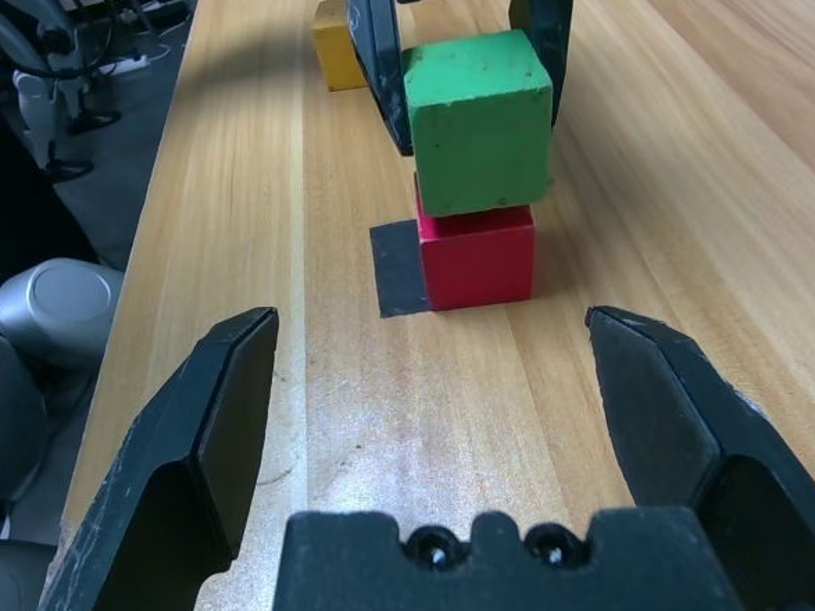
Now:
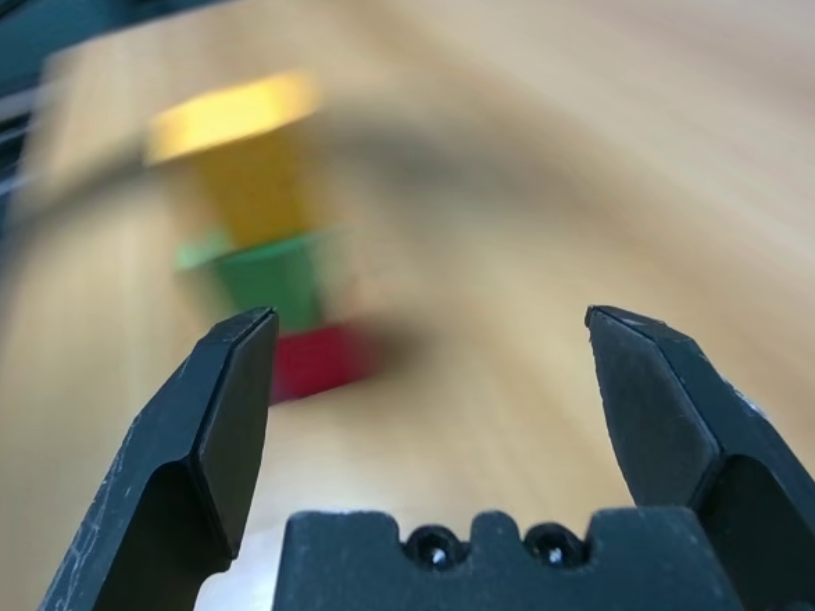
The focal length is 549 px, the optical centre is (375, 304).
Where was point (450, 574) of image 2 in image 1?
on the gripper
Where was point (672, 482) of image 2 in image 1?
on the gripper
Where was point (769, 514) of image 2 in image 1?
on the gripper
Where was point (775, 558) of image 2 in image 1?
on the gripper
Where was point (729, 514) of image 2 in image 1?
on the gripper
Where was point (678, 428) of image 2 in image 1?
on the gripper
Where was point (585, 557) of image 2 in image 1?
on the gripper
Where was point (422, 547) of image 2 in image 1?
on the gripper
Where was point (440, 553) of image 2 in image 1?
on the gripper
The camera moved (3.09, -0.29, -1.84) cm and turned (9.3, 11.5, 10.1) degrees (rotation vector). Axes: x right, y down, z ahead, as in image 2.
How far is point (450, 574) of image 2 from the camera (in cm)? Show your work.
Match in image 1: it moves with the camera, so can't triangulate
Estimated depth: about 5.7 cm
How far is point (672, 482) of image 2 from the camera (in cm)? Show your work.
Match in image 1: it moves with the camera, so can't triangulate
Estimated depth: about 8.5 cm
